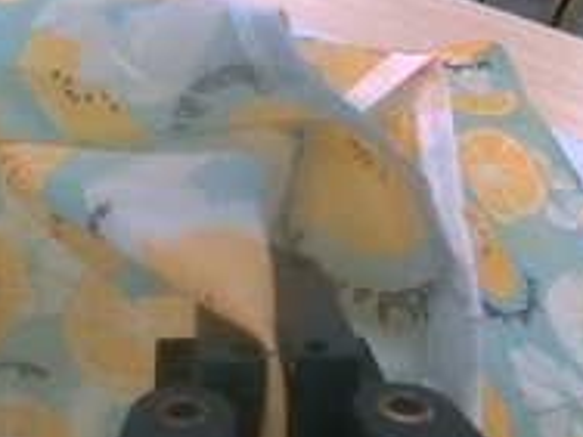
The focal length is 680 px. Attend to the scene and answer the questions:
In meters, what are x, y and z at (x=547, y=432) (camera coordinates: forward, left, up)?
(0.200, -0.072, -0.061)

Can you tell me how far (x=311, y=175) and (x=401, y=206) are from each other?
0.020 metres

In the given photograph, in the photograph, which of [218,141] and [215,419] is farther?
[218,141]

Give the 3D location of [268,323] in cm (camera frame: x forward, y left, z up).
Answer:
(9.1, 0.3, -1.4)

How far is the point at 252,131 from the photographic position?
0.127m

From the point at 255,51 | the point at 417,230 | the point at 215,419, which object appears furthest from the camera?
the point at 417,230

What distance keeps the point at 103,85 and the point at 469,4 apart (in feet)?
1.136

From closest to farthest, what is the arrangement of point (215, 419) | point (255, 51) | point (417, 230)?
point (215, 419) → point (255, 51) → point (417, 230)

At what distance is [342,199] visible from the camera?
14.2 centimetres

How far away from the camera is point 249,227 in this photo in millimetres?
106

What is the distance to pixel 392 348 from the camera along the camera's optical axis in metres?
0.147

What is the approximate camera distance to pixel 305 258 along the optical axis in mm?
117

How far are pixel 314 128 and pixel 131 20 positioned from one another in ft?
0.131

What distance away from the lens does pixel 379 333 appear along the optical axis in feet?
0.486

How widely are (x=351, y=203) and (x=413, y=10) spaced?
11.94 inches

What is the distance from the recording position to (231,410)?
7.0cm

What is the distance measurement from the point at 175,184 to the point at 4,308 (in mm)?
79

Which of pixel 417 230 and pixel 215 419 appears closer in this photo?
pixel 215 419

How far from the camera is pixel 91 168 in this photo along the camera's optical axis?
4.83 inches

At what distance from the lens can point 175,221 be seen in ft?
0.353

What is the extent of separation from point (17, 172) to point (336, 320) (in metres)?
0.075

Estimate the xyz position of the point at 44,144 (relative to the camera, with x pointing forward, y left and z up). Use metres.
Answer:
(0.128, 0.048, 0.015)
